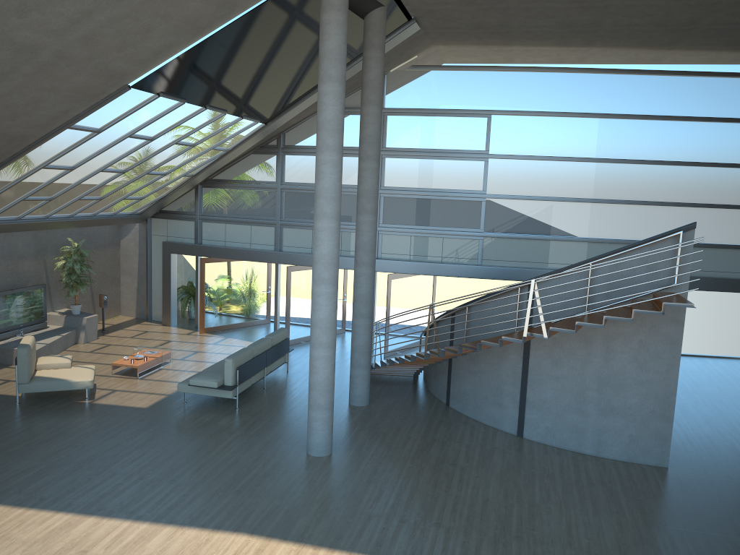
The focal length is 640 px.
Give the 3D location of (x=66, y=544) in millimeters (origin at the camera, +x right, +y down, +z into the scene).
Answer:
(-3251, 2857, 6857)

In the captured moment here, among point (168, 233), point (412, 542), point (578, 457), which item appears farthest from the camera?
point (168, 233)

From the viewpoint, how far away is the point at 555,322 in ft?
32.2

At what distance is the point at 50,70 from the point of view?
7.98 metres

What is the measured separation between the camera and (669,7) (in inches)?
422

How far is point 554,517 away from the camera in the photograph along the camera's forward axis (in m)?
7.88

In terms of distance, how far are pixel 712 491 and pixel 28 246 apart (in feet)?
47.1

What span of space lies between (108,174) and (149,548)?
26.7ft

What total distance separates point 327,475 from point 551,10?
8.61 meters

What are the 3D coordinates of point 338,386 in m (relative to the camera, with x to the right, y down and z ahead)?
(-0.62, 2.17, 12.68)

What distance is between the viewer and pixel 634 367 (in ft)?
31.0

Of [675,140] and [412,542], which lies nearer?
[412,542]

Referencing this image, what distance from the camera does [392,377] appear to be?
13.5 metres

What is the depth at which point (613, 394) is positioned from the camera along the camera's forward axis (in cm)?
960

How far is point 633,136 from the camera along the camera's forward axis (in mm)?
14156

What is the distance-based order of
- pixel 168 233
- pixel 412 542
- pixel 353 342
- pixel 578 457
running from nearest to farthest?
pixel 412 542
pixel 578 457
pixel 353 342
pixel 168 233

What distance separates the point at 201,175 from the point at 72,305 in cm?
436

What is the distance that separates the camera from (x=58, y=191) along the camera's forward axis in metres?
12.3

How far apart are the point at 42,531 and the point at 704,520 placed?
7.85 m

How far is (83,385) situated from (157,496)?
159 inches

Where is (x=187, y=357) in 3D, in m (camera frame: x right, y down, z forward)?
(-4.08, 1.79, 14.33)

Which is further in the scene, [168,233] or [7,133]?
[168,233]

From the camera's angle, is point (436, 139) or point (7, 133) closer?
point (7, 133)
